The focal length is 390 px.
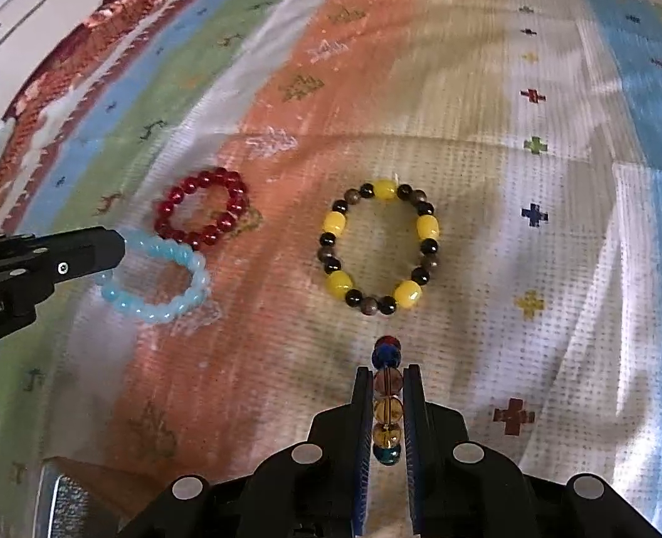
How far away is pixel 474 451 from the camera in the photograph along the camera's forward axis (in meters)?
0.071

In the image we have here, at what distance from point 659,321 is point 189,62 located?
50.8 centimetres

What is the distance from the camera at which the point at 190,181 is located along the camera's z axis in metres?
0.277

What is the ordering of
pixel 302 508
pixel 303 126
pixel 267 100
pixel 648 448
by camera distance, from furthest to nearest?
pixel 267 100, pixel 303 126, pixel 648 448, pixel 302 508

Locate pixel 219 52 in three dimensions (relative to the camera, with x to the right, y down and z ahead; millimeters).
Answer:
(-138, -248, 385)

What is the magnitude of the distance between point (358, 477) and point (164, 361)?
18.4 centimetres

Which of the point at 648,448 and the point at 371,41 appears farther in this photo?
the point at 371,41

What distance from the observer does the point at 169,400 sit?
8.08 inches

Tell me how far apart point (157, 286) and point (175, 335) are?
4.1 centimetres

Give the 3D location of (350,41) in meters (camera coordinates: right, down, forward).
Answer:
(0.010, -0.224, 0.333)

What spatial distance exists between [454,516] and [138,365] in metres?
0.220

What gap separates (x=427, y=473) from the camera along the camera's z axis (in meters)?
0.069

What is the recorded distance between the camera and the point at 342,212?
23.2 cm

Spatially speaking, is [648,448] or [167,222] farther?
[167,222]

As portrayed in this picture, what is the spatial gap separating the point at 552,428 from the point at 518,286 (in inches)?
2.98

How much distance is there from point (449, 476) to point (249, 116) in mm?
309

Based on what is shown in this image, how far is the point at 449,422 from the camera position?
0.277 ft

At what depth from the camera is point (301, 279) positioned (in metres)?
0.221

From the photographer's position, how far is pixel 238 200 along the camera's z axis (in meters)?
0.256

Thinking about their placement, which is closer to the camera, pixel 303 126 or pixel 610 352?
pixel 610 352

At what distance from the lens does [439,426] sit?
0.083 meters

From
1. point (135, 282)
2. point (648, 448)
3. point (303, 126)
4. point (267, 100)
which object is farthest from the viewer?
point (267, 100)

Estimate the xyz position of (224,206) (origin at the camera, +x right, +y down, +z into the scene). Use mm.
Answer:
(-75, -44, 262)
